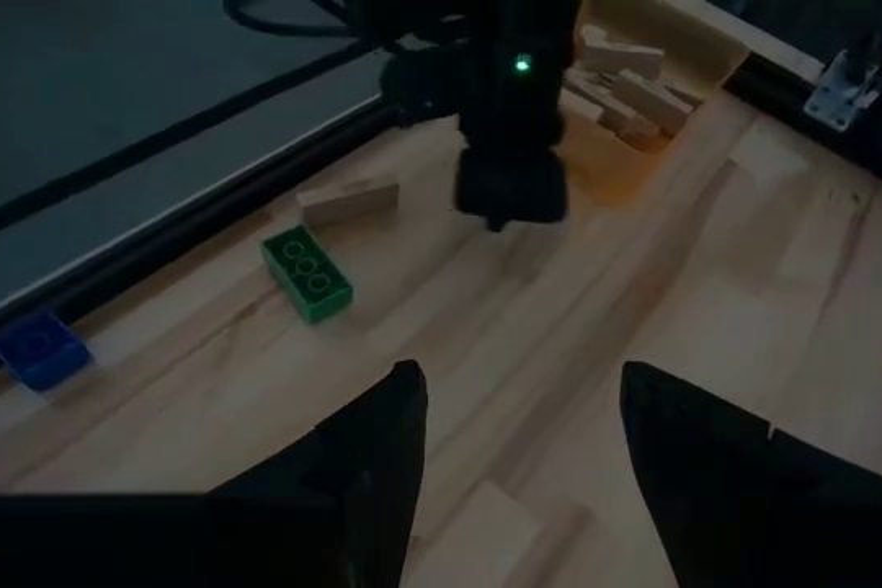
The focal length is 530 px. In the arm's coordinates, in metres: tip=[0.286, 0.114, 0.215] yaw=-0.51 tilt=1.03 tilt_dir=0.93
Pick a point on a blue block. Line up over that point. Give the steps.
Blue block: pixel (41, 350)
Where the gripper would land: (416, 583)
Error right in the picture ≈ -0.216 m
Error up in the picture ≈ 0.100 m
Picture right, in the arm's axes = (cos(yaw), sin(yaw)) = (cos(-0.51), sin(-0.51)) = (0.873, -0.488)
Picture up, in the arm's axes = (-sin(yaw), cos(yaw)) = (0.488, 0.873)
Move = error right * picture right + error up * picture up = -0.216 * (0.873, -0.488) + 0.100 * (0.488, 0.873) = (-0.140, 0.193) m
Target = tip + move = (0.286, 0.114) + (-0.140, 0.193) = (0.146, 0.307) m
Length of the move = sqrt((-0.140)^2 + 0.193^2) = 0.238 m
Lined up already (within 0.02 m)? 0.238 >= 0.02, so no
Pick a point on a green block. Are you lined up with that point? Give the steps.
Green block: pixel (317, 286)
Where the gripper would land: (416, 583)
Error right in the picture ≈ -0.082 m
Error up in the picture ≈ 0.169 m
Picture right, in the arm's axes = (cos(yaw), sin(yaw)) = (cos(-0.51), sin(-0.51)) = (0.873, -0.488)
Picture up, in the arm's axes = (-sin(yaw), cos(yaw)) = (0.488, 0.873)
Move = error right * picture right + error up * picture up = -0.082 * (0.873, -0.488) + 0.169 * (0.488, 0.873) = (0.011, 0.188) m
Target = tip + move = (0.286, 0.114) + (0.011, 0.188) = (0.297, 0.302) m
Length of the move = sqrt(0.011^2 + 0.188^2) = 0.188 m
Lined up (within 0.02 m)? 0.188 >= 0.02, so no
